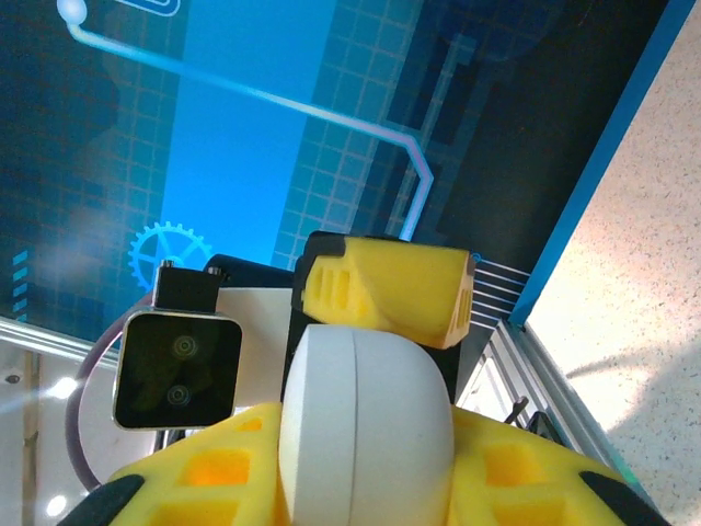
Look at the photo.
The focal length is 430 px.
<question>Please identify which of the spot at pixel (579, 181) and the spot at pixel (340, 455) is nearest the camera.</question>
<answer>the spot at pixel (340, 455)</answer>
<question>Camera-to-spot at pixel (651, 320) range? Give it in metres.</question>
<answer>roughly 0.412 metres</answer>
<question>How far does the spot at pixel (523, 197) lie from the point of view of this shot? Give it in metres.</question>
<answer>roughly 0.659 metres</answer>
<question>I'd like the distance from the camera to the spot at pixel (194, 355). Give it in metres.</question>
<answer>roughly 0.154 metres</answer>
<question>Give the depth of the spot at pixel (66, 349) relative to the camera. Give it in metres.</question>
<answer>roughly 0.780 metres</answer>
<question>How far apart are the spot at pixel (194, 355) and the spot at pixel (523, 197) in real space, point to point? Give it in metres.</question>
<answer>roughly 0.613 metres</answer>
<question>Depth to the spot at pixel (485, 466), please. Give it in metres.</question>
<answer>roughly 0.067 metres</answer>
